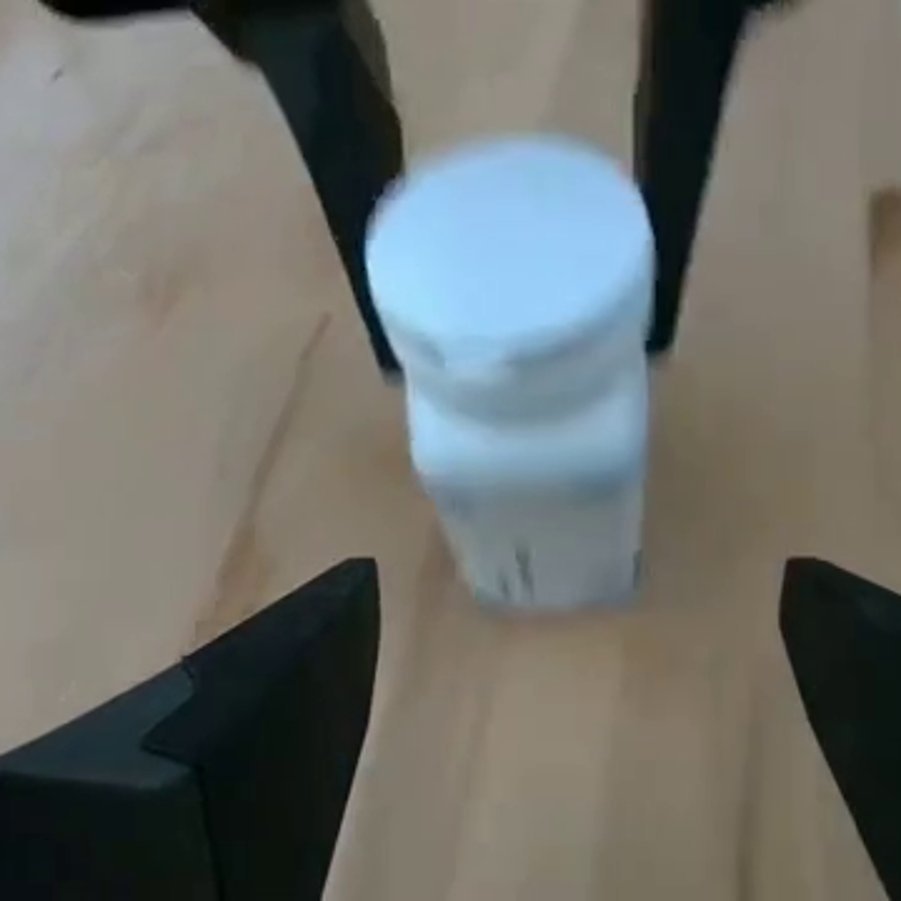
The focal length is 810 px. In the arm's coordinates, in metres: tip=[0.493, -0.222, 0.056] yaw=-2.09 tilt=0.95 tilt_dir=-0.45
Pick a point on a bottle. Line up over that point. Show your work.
Bottle: at (516, 376)
Going straight down, the gripper lands at: (585, 719)
Error right in the picture ≈ -0.005 m
Error up in the picture ≈ 0.018 m
Picture right, in the arm's axes = (cos(yaw), sin(yaw)) = (cos(-2.09), sin(-2.09)) = (-0.496, -0.868)
Picture up, in the arm's axes = (-sin(yaw), cos(yaw)) = (0.868, -0.496)
Move = error right · picture right + error up · picture up = -0.005 · (-0.496, -0.868) + 0.018 · (0.868, -0.496) = (0.018, -0.005) m
Goal = tip + move = (0.493, -0.222) + (0.018, -0.005) = (0.511, -0.227) m
Distance to move = √(0.018² + (-0.005)²) = 0.019 m
Lined up to begin with (within 0.02 m)? 0.019 < 0.02, so yes
